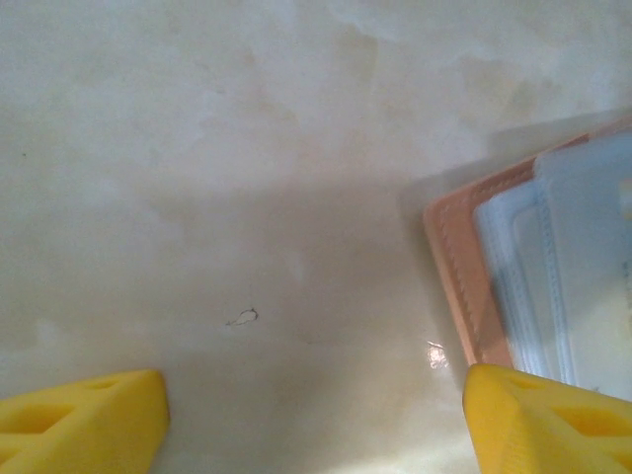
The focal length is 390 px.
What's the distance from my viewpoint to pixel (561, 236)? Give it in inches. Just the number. 3.9
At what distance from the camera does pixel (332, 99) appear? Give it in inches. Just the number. 3.8
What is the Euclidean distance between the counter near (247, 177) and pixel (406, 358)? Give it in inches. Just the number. 2.5
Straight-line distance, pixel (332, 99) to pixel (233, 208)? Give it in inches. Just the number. 1.4
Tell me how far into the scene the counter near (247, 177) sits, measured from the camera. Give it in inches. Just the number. 3.7
